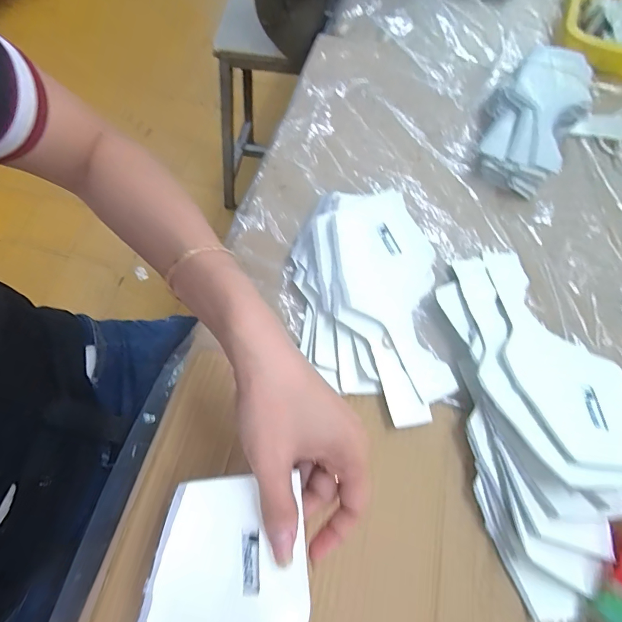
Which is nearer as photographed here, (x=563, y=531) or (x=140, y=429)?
(x=563, y=531)

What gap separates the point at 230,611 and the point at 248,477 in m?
0.074

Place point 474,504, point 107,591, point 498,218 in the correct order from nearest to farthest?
point 107,591 → point 474,504 → point 498,218

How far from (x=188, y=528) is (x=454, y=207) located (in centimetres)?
38.4

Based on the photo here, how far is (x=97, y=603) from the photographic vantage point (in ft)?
0.846

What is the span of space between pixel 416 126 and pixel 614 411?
36.2cm

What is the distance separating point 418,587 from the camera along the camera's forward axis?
271 millimetres

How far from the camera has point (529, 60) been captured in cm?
44.4

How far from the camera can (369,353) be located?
1.087ft

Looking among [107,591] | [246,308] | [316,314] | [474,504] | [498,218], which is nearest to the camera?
[246,308]

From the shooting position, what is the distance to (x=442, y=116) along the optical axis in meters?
0.465

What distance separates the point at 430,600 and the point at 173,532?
184mm

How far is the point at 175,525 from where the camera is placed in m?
0.223

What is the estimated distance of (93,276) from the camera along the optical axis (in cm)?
118.3

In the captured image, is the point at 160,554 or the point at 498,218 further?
the point at 498,218

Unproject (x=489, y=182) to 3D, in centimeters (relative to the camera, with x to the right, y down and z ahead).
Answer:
(20.1, -14.5, 43.3)

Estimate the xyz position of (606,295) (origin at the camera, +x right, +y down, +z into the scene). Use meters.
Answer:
(0.289, -0.015, 0.375)

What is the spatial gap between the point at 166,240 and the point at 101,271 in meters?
1.079

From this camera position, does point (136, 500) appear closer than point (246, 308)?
No

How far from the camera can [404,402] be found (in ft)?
1.038

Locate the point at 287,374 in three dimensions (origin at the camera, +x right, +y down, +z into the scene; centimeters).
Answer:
(-1.3, 3.5, 21.1)

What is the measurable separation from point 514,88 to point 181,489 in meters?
0.512

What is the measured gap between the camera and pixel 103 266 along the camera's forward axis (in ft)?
3.893
